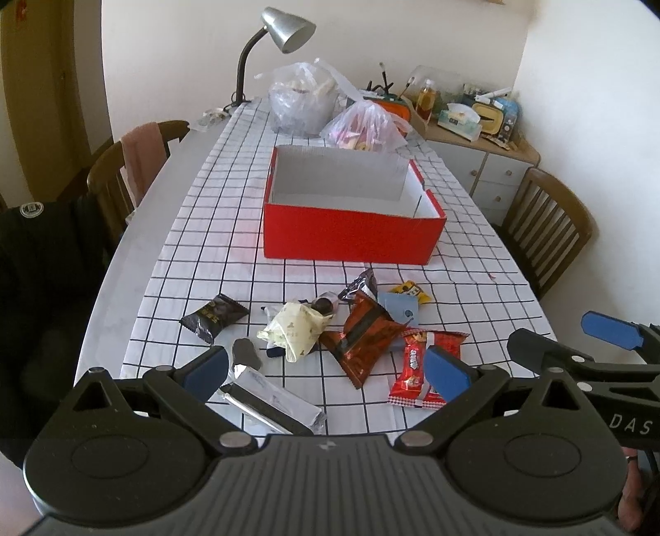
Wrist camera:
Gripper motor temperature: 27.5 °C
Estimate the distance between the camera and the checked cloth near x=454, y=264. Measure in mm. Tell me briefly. 529 mm from the camera.
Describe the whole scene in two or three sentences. A long table covered with a white cloth with a black grid pattern holds an open red box, several snack packets and wrappers, and some plastic bags, with a desk lamp at the far end. Wooden chairs stand on either side, and a cluttered cabinet is in the far right corner. The dark gripper with blue pads is in the foreground.
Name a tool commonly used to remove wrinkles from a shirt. A clothes iron
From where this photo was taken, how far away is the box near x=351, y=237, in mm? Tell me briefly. Looks like 455 mm.
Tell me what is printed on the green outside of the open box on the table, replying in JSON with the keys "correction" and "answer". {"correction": "The outside of the open box is red, not green.", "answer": "No printing is visible on the side facing the camera."}
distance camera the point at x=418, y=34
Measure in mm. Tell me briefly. Maybe 924 mm.
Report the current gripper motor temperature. The gripper motor temperature is 27.5 °C.
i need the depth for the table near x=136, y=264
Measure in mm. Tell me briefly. 438 mm.
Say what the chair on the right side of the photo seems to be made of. The chair on the right seems to be made of wood.
